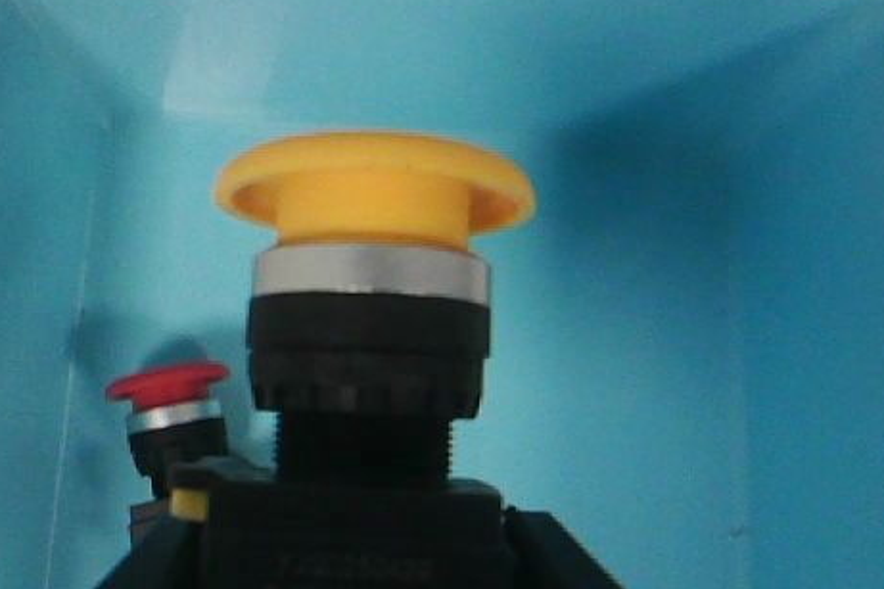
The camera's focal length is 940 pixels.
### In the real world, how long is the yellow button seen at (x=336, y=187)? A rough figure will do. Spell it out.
Four centimetres.

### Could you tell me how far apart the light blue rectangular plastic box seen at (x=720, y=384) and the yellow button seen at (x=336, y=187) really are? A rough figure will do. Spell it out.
Twenty-four centimetres.

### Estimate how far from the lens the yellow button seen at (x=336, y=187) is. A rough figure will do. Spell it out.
Ten centimetres.

